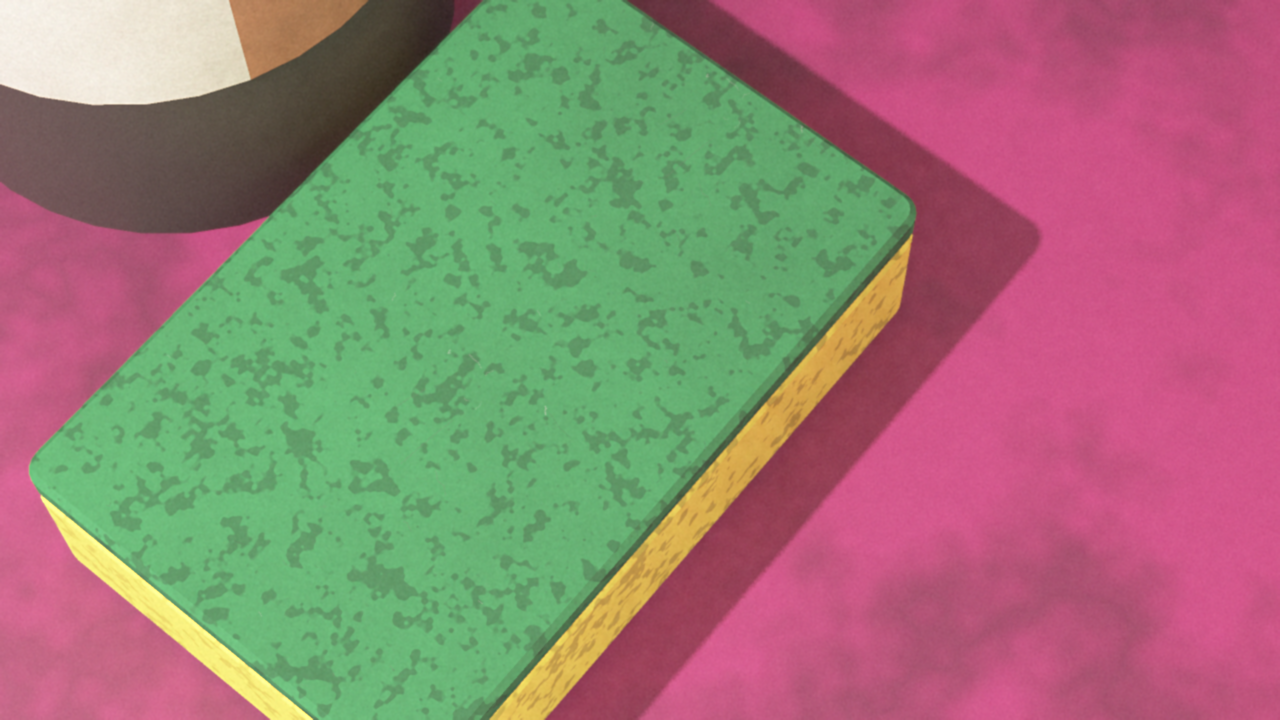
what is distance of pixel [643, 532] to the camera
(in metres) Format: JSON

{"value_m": 0.360}

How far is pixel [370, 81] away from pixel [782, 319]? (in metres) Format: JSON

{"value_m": 0.077}

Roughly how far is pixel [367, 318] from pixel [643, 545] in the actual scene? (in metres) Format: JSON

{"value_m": 0.050}

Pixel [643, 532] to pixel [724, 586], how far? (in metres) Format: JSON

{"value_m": 0.033}

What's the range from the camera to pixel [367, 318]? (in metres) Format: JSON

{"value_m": 0.373}

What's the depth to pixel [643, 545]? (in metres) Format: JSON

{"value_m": 0.366}

